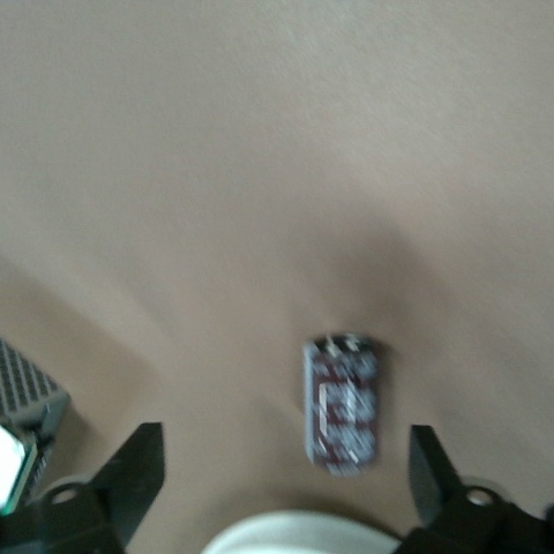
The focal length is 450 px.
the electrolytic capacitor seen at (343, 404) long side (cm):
5
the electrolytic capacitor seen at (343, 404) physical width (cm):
3
